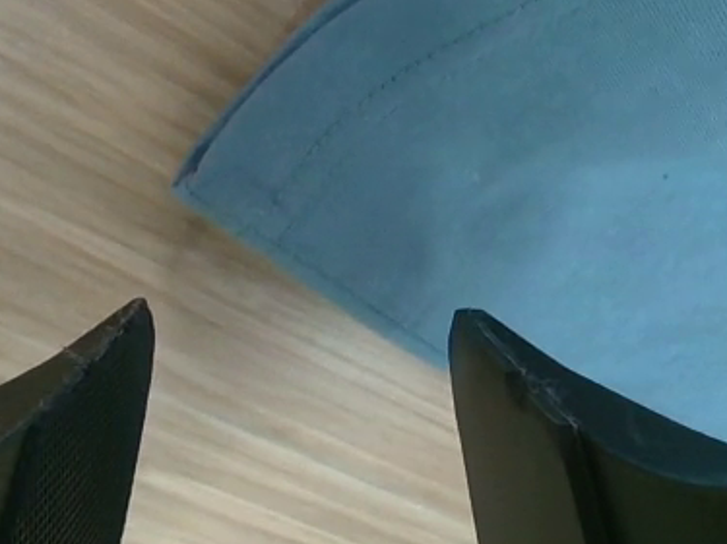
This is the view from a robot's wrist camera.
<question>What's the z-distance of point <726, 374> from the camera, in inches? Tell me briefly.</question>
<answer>7.8 in, roughly.</answer>
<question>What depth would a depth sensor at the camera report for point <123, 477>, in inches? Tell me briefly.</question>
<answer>4.9 in.</answer>
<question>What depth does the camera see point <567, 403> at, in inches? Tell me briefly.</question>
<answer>Roughly 3.8 in.</answer>
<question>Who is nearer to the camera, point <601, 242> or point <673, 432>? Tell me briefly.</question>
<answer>point <673, 432></answer>
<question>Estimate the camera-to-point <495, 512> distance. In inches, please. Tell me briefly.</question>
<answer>Looks like 4.7 in.</answer>
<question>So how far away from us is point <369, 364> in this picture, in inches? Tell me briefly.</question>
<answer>Depth: 6.9 in.</answer>
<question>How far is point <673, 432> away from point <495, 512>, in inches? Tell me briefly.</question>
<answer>Close to 1.5 in.</answer>
